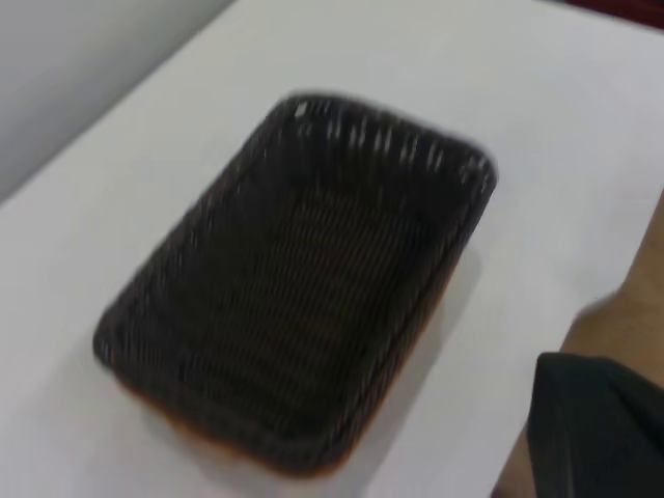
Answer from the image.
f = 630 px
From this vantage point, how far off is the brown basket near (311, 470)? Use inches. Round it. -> About 16 inches.
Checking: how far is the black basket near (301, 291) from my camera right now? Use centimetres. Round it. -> About 58 centimetres.
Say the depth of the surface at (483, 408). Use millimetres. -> About 524 millimetres.
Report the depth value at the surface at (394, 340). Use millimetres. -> About 470 millimetres.
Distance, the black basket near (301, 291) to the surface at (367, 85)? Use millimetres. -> About 306 millimetres.
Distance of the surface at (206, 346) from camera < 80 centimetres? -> Yes.
